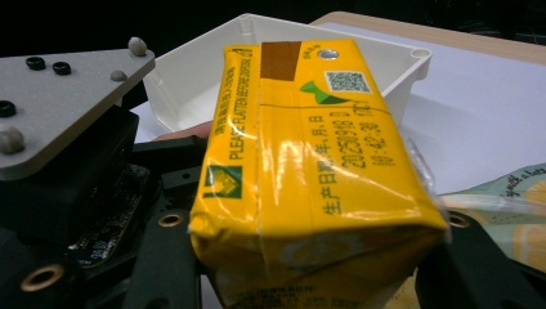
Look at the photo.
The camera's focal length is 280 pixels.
Input: How far off is point 56,265 from whoever took this picture (centimeters)? Just the number.
Output: 5.7
Input: Is it more than 8 centimetres from the camera to the carton at 309,160?
Output: no
Input: How much more depth does point 89,62 have than point 385,175 (centimeters)? Just the number.
Output: 2.6
Input: Using depth, how far is the carton at 309,160 from point 385,175 (centimeters)? Just the number.
Output: 1.7
Input: How distant is point 56,265 from point 99,63 (centimeters)? Just the number.
Output: 6.0
